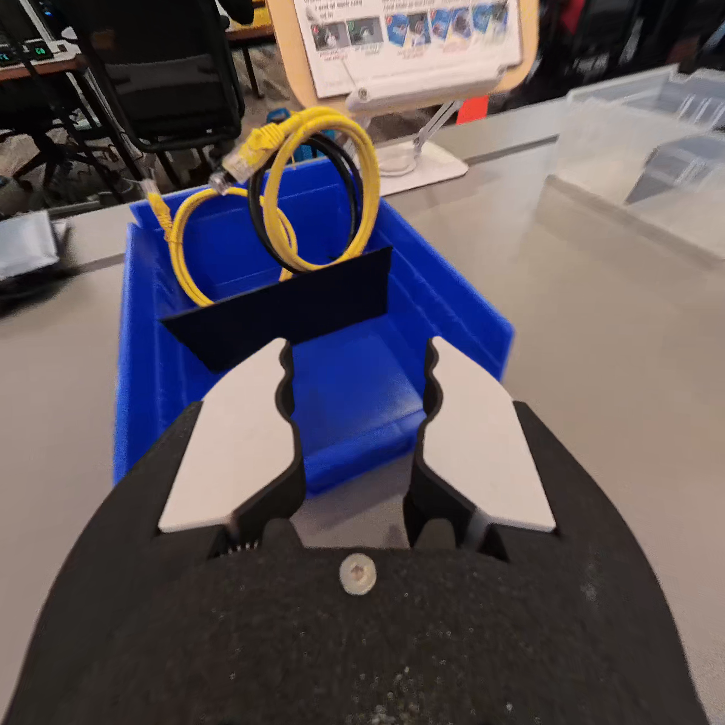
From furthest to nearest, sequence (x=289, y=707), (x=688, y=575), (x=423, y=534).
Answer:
(x=688, y=575)
(x=423, y=534)
(x=289, y=707)

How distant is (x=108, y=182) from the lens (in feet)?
4.852

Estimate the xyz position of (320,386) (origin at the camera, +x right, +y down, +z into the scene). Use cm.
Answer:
(-3.8, 2.1, 27.6)

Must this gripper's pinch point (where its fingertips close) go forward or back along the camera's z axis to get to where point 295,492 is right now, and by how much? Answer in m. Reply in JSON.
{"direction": "back", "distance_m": 0.071}

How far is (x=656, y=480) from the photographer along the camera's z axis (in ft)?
0.709

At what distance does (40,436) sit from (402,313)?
336 millimetres

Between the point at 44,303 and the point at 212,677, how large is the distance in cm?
50.2

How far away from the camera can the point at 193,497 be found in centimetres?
6.4

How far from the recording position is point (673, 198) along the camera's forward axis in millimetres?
365

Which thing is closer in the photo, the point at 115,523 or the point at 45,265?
the point at 115,523

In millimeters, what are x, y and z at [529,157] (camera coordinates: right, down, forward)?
(294, -360, 534)

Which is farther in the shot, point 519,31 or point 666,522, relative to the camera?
point 519,31

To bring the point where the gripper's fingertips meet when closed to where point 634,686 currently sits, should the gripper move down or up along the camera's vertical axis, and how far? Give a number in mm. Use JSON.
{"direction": "down", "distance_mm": 53}

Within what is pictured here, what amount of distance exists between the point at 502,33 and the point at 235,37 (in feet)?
5.937

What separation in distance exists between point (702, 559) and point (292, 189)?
0.445 metres

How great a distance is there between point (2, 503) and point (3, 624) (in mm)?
87

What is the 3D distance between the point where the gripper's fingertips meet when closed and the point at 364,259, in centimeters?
14.2

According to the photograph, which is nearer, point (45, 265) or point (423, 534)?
point (423, 534)

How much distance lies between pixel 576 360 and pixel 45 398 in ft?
1.624

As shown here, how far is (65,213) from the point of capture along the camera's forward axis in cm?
194.6

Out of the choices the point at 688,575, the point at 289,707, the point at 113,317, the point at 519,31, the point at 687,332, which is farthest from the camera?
the point at 519,31

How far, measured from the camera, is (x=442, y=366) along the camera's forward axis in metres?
0.105

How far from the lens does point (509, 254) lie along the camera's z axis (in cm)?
37.7

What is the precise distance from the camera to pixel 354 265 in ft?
0.855

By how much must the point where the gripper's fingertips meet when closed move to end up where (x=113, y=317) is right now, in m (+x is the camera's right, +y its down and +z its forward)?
(-0.282, -0.042, 0.203)

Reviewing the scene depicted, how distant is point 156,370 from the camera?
0.199 meters

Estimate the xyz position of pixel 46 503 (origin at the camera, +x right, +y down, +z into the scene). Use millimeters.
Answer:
(-239, 107, 230)
